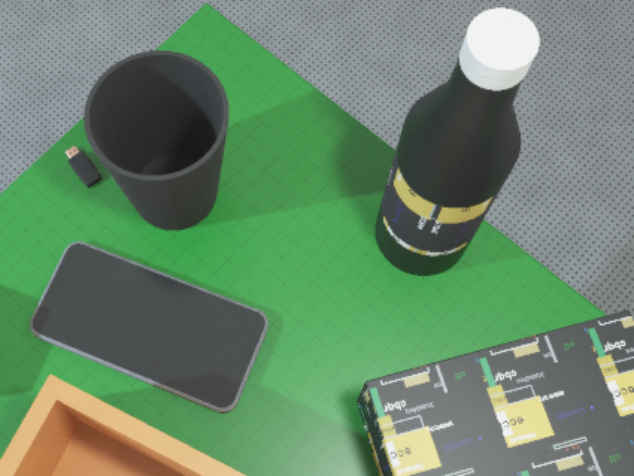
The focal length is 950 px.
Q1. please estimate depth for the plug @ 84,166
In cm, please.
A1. Around 62.6cm.

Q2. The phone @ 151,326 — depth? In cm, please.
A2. Around 58.8cm.

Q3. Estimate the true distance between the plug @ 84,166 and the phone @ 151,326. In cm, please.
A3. Around 12.2cm.

